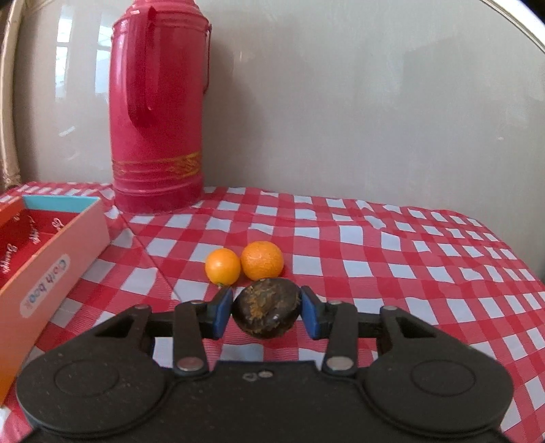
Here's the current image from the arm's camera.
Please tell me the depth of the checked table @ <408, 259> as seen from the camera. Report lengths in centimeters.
It's roughly 27.9 centimeters from the lens.
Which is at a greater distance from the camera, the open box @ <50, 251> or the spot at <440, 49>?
It's the spot at <440, 49>.
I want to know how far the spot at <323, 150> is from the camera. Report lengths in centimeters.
That's 42.3 centimeters.
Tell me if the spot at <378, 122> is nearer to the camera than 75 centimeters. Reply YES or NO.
YES.
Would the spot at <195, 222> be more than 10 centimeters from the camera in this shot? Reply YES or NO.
YES.
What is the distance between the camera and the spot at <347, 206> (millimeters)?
The depth is 408 millimeters.
